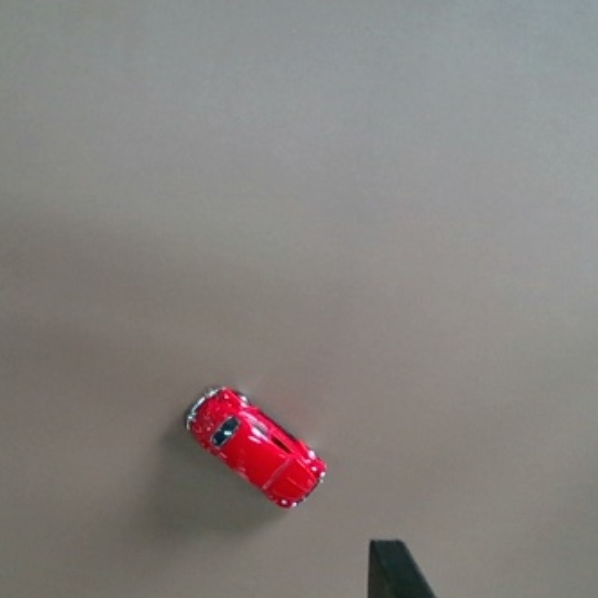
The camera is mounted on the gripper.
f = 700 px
the toy @ x=255, y=448 grasp width: 45 millimeters
the toy @ x=255, y=448 size along longest axis: 108 millimeters
